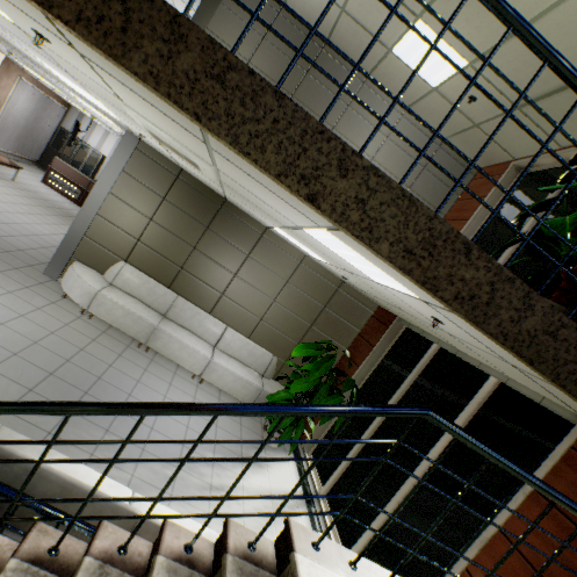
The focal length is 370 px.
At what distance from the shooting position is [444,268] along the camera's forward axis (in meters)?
1.83

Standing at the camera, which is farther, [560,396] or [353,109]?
[353,109]

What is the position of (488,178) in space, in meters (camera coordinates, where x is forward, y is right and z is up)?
(1.99, 1.01, 0.55)

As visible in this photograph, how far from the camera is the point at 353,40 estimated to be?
6.87 metres

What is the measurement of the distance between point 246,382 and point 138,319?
240cm

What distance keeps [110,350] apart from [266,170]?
18.5 feet

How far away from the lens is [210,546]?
1.97 m

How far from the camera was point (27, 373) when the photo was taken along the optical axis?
437cm

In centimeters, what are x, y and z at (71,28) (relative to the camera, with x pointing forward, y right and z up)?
(145, -85, 101)

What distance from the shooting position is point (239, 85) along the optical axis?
5.17ft

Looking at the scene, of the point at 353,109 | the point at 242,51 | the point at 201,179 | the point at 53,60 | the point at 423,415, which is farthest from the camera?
the point at 353,109

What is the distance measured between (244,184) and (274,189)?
0.86 m

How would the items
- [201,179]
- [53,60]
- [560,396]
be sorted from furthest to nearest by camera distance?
[201,179]
[53,60]
[560,396]

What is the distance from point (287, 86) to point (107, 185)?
13.0 ft

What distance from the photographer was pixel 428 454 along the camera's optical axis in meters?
4.85

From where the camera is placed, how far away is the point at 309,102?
24.5ft

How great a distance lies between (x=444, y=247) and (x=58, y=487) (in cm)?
256

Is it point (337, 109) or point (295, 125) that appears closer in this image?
point (295, 125)

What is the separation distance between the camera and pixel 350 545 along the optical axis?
16.7ft

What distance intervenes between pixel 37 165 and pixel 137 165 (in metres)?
14.3

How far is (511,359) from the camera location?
2.92 m

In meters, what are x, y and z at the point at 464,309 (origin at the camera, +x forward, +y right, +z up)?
(1.88, 0.86, -0.11)

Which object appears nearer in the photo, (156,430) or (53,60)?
(53,60)
